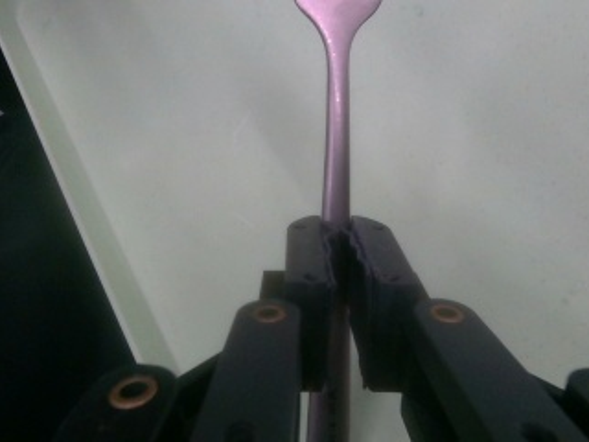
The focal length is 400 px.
Q: Camera distance of the tray located at (507, 139)?
A: 14.5 centimeters
Q: what is distance of pixel (199, 35) to the camera
A: 20.2 centimeters
Q: Of pixel (492, 229) and pixel (166, 247), which one is farther from the camera?
A: pixel (166, 247)
Q: If I'm looking through this camera, how far away is pixel (122, 383)?
A: 5.7 centimeters
